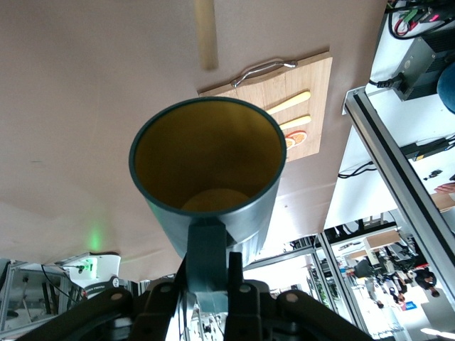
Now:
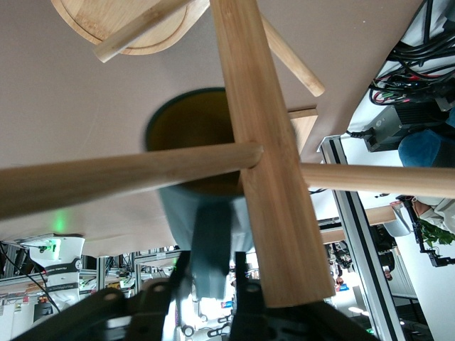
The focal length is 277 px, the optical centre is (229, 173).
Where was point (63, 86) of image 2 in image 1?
[59, 51]
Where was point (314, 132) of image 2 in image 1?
[334, 87]
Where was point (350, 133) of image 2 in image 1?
[376, 84]
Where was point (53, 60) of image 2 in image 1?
[42, 17]
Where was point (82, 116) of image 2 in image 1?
[85, 90]
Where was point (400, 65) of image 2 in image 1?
out of view
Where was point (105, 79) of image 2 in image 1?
[98, 37]
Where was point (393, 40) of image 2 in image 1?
out of view
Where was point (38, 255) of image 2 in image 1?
[77, 276]
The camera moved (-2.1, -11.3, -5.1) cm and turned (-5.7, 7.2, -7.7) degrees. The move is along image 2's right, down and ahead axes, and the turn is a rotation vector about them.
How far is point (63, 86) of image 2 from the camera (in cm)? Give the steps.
Same point in image 1: (59, 51)
Lens distortion: small
With the camera's turn undone = (59, 51) rotated by (5.7, -7.2, 7.7) degrees = (18, -25)
Parallax in y = -25 − 86 = -111 px
Pixels from centre = -25 − 173 = -198 px
Depth = (focal length × move down − pixels from centre × move ahead) ÷ parallax = (277 × (-11.3) − (-198) × (-5.1)) ÷ (-111) = (-3130.1 − 1009.8) ÷ (-111) = -4139.9 ÷ (-111) = 37.3 cm
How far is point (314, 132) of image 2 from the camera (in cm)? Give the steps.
Same point in image 1: (334, 87)
Lens distortion: small
With the camera's turn undone = (334, 87) rotated by (5.7, -7.2, 7.7) degrees = (311, 73)
Parallax in y = 73 − 132 = -59 px
Pixels from centre = 73 − 173 = -100 px
Depth = (focal length × move down − pixels from centre × move ahead) ÷ parallax = (277 × (-11.3) − (-100) × (-5.1)) ÷ (-59) = (-3130.1 − 510) ÷ (-59) = -3640.1 ÷ (-59) = 61.7 cm
